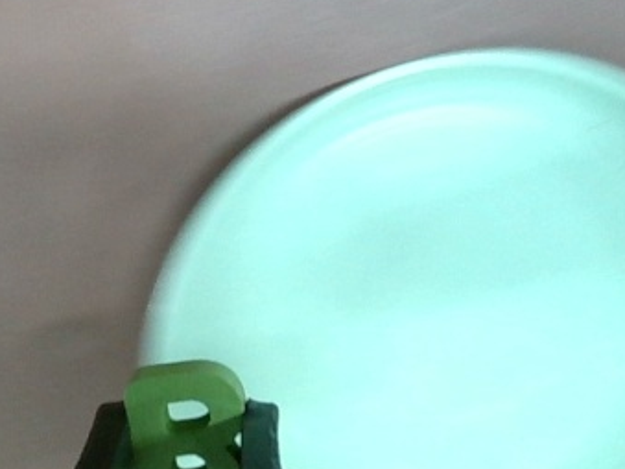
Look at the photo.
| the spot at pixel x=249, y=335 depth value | 22.9cm |
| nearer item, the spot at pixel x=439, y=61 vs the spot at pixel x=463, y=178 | the spot at pixel x=439, y=61 |
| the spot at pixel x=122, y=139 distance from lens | 21.6cm |
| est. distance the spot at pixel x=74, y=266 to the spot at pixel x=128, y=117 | 5.1cm |
